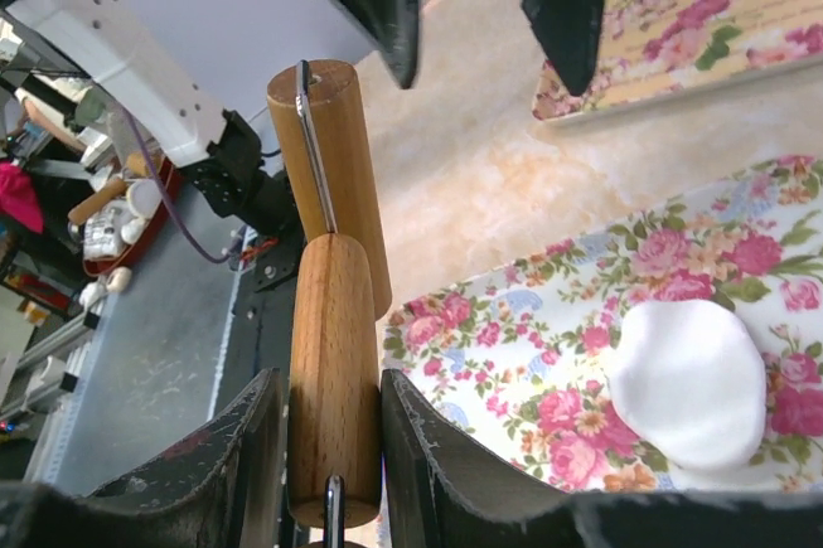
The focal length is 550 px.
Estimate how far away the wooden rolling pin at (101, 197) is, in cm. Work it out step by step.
Real size ≈ 12.7 cm
Endpoints: (70, 222), (123, 181)
Size in the image = sqrt((123 - 70)^2 + (222 - 181)^2) = 67 px
Depth = focal length * real size / size in the image = 550 * 12.7 / 67 = 104.3 cm
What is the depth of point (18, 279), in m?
3.454
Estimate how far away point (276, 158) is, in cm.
78.6
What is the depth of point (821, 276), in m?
0.276
